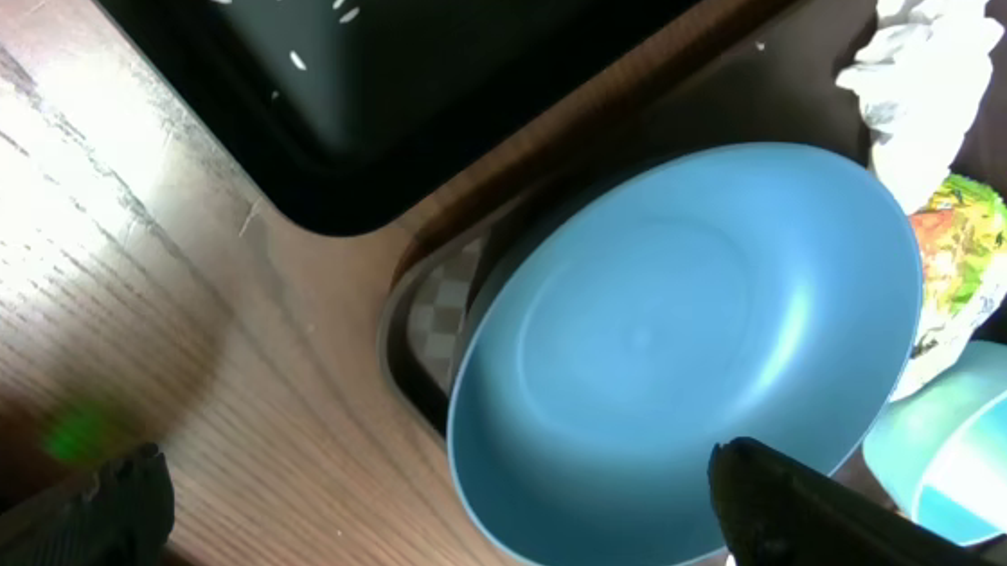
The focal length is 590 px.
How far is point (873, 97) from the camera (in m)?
0.232
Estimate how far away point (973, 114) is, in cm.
23.9
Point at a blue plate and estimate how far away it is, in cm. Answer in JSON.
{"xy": [698, 320], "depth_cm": 27.1}
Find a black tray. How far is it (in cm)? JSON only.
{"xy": [511, 15], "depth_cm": 20.0}
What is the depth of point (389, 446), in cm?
27.1
